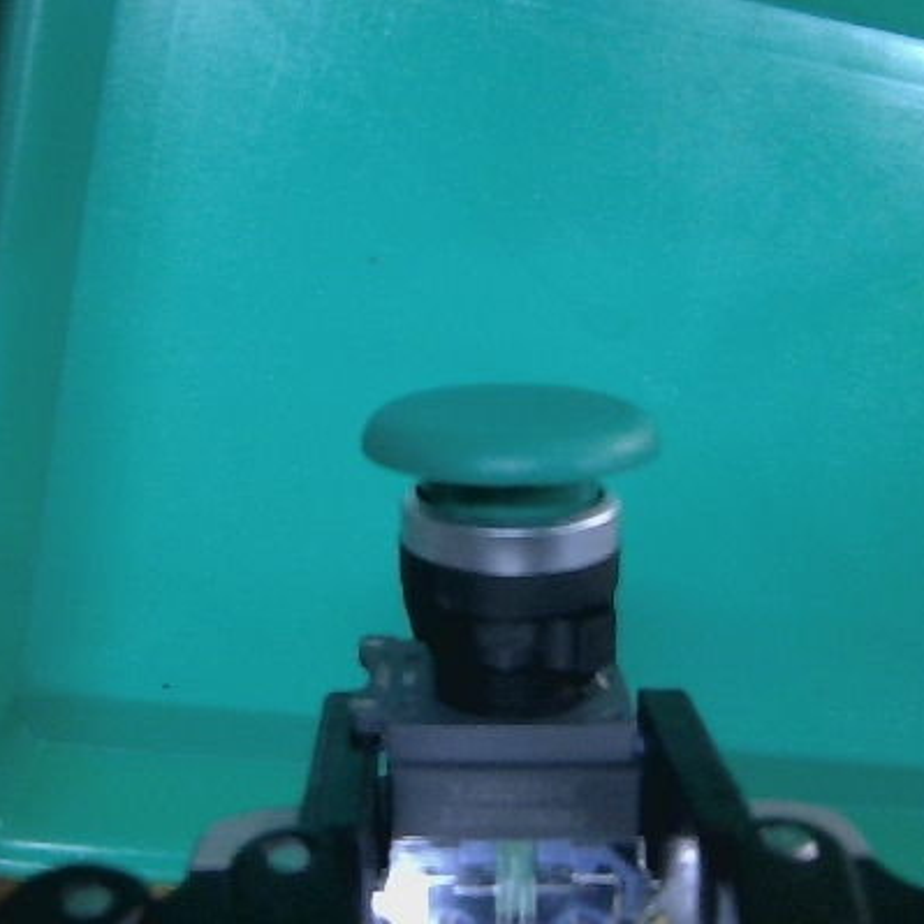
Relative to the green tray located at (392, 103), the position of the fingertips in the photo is lower.
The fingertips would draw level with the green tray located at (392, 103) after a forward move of 0.115 meters.
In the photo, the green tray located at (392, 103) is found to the left of the gripper.
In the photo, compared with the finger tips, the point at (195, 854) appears lower.
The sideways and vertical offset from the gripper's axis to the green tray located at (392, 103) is 0.020 meters to the left and 0.110 meters up.
